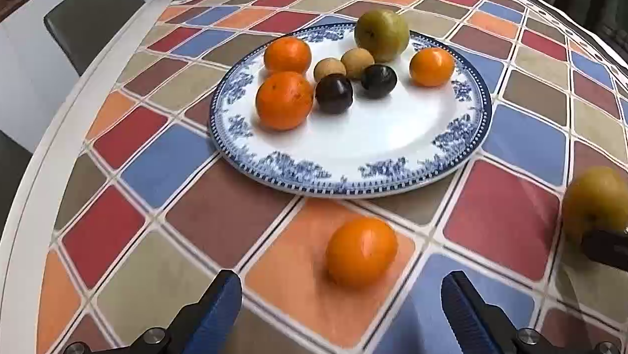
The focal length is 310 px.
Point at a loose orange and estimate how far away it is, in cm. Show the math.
Location: (363, 251)
Opposite edges: (349, 287), (372, 218)
Size in the image = √((372 - 349)² + (287 - 218)²) = 73 px
Real size ≈ 3.3 cm
Distance from the camera = focal length × real size / size in the image = 310 × 3.3 / 73 = 14.0 cm
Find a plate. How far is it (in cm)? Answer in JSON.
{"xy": [375, 134], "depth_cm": 20.3}
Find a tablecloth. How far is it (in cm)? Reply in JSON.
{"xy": [505, 214], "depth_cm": 16.6}
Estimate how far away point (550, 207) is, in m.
0.17
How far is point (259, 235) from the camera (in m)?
0.17
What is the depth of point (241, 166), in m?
0.18
